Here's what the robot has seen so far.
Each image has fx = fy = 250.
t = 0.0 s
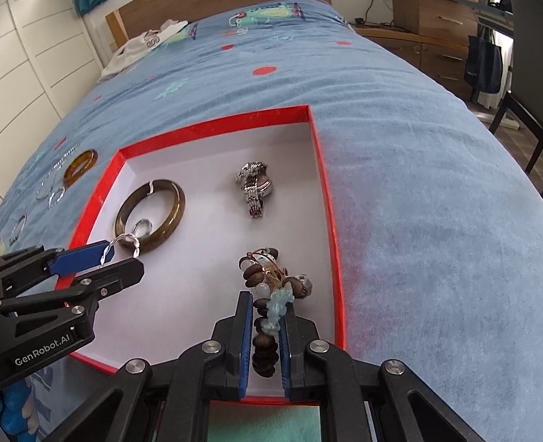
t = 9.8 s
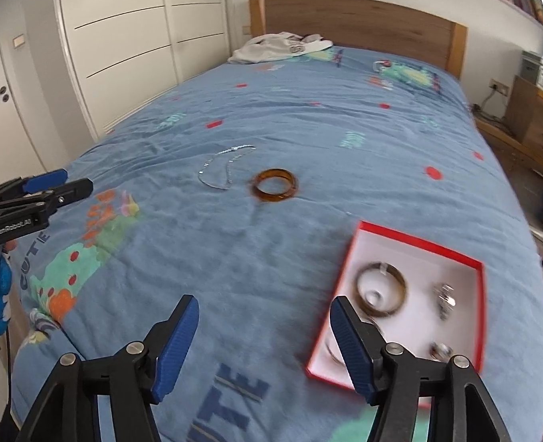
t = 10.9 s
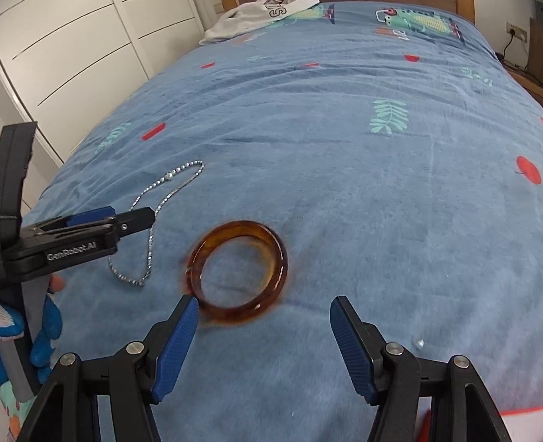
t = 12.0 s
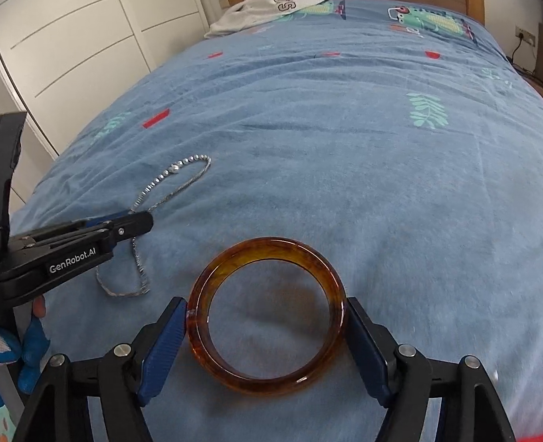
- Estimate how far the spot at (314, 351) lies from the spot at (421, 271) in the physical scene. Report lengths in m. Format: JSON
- {"value_m": 0.071}
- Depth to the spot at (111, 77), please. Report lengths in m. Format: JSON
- {"value_m": 0.874}
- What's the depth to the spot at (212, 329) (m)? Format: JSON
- {"value_m": 0.118}
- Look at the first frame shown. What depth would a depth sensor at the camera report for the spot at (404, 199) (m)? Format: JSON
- {"value_m": 0.156}
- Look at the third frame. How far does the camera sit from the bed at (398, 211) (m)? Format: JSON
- {"value_m": 0.174}
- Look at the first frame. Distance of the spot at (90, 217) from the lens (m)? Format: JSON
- {"value_m": 0.182}
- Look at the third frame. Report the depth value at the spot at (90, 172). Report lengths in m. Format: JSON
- {"value_m": 0.357}
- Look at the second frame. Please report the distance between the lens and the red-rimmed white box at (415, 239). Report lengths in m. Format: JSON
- {"value_m": 0.291}
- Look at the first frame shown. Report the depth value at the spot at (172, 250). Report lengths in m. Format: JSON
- {"value_m": 0.177}
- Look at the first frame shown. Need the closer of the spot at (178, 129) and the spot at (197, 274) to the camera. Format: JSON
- {"value": "spot at (197, 274)"}
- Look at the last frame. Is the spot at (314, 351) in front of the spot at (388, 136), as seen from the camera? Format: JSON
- {"value": true}
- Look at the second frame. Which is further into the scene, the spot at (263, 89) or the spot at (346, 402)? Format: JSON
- {"value": "spot at (263, 89)"}
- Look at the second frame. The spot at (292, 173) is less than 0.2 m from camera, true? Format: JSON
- {"value": false}
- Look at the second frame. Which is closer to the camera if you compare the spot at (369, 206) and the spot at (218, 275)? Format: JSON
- {"value": "spot at (218, 275)"}
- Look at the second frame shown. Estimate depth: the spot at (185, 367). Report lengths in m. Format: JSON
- {"value_m": 0.233}
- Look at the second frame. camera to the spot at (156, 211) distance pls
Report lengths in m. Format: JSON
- {"value_m": 0.405}
